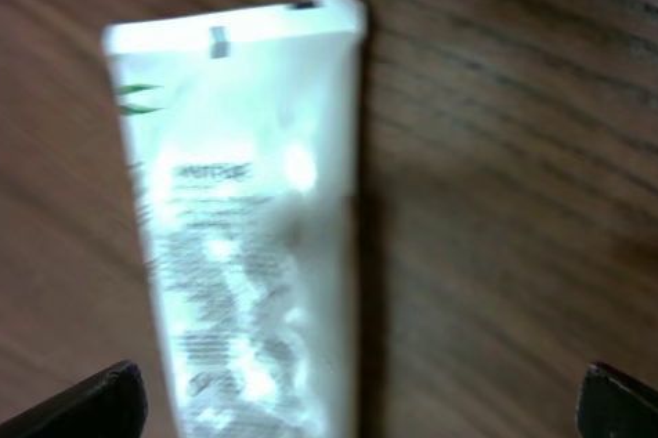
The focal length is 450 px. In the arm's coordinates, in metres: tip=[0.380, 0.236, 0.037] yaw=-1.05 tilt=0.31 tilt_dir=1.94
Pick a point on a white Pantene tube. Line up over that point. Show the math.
White Pantene tube: pixel (235, 79)
Going straight down, the gripper lands at: (404, 285)
Gap right in the picture ≈ -0.042 m
Gap up in the picture ≈ 0.059 m
Picture right, in the arm's axes = (cos(yaw), sin(yaw)) = (cos(-1.05), sin(-1.05)) = (0.498, -0.867)
Picture up, in the arm's axes = (-sin(yaw), cos(yaw)) = (0.867, 0.498)
Move = gap right × picture right + gap up × picture up = -0.042 × (0.498, -0.867) + 0.059 × (0.867, 0.498) = (0.030, 0.066) m
Target = tip + move = (0.380, 0.236) + (0.030, 0.066) = (0.410, 0.302) m
Distance to move = √(0.030² + 0.066²) = 0.072 m
Already lined up (within 0.02 m)? 0.072 ≥ 0.02, so no
